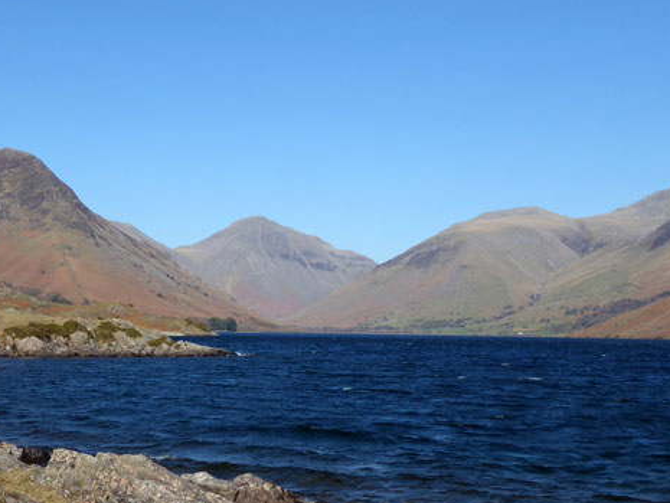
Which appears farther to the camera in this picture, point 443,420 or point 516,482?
point 443,420

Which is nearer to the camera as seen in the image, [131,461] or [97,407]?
[131,461]

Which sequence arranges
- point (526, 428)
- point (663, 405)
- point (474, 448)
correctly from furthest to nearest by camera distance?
point (663, 405), point (526, 428), point (474, 448)

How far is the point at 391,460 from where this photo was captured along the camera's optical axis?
45.0m

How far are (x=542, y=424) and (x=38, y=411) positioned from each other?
45.8 m

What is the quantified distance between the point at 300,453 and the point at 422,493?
11710mm

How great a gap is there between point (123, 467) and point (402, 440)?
2799cm

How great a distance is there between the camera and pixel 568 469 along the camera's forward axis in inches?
1735

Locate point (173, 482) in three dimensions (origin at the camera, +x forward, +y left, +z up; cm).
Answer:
(2957, 728, -1045)

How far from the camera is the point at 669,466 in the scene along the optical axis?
45.8 m

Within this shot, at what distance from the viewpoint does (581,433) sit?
192 feet

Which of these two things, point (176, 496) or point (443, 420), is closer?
point (176, 496)

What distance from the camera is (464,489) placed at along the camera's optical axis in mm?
38148

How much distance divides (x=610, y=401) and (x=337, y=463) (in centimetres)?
5093

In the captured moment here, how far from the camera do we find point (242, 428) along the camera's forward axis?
5547 centimetres

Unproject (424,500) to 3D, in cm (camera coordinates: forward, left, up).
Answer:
(3563, -457, -1308)

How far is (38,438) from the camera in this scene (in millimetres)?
46939

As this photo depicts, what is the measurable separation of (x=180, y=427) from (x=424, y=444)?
20056 mm

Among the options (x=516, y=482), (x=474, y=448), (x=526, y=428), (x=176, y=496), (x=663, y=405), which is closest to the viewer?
(x=176, y=496)

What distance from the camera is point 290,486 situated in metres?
37.8

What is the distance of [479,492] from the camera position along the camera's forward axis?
37628 mm

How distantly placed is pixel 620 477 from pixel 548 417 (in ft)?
85.6

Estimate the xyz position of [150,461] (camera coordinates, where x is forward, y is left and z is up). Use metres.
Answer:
(31.09, 8.77, -10.05)
